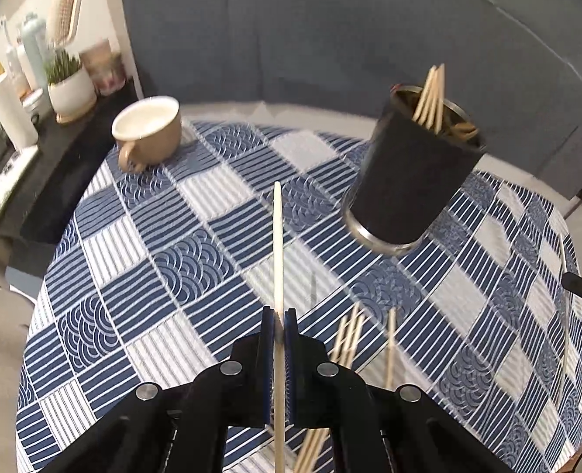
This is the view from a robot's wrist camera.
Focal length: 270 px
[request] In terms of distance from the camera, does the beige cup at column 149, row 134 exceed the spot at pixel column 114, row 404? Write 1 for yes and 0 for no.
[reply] 1
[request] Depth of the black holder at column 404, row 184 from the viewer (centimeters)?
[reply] 22.7 cm.
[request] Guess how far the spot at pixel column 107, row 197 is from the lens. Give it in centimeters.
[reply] 30.5 cm.
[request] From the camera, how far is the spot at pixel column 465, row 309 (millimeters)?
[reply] 277 mm.
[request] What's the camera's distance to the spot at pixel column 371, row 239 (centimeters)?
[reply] 30.2 cm.
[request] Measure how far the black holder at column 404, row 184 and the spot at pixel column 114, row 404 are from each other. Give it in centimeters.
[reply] 34.6 cm.
